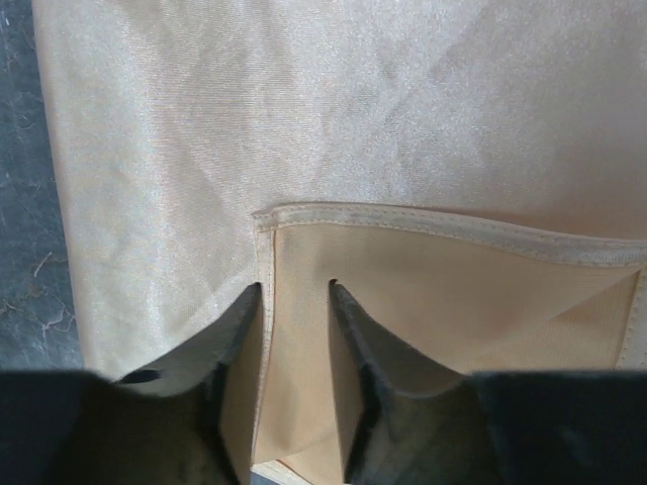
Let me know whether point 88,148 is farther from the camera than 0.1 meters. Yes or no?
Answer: yes
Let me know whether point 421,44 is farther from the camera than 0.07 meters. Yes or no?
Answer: yes
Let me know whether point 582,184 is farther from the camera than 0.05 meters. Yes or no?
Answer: yes
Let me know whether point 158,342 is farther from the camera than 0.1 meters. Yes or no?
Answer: yes
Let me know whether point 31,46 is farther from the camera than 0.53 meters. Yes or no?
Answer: no
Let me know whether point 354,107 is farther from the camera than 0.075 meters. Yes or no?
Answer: yes
